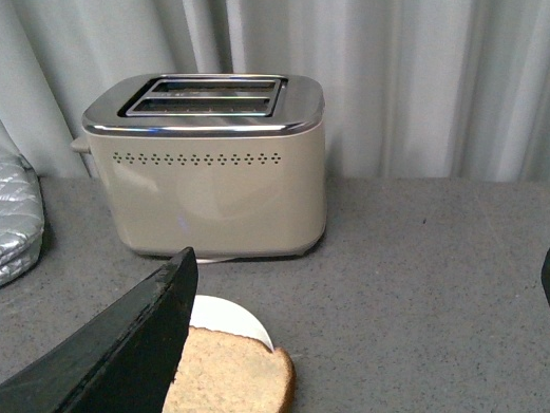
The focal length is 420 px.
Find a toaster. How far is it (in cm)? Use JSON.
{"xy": [215, 181], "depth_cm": 42.8}
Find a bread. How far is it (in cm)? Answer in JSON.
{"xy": [229, 385], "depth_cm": 34.4}
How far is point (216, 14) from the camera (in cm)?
57.6
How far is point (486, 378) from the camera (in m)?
0.370
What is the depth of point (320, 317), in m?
0.430
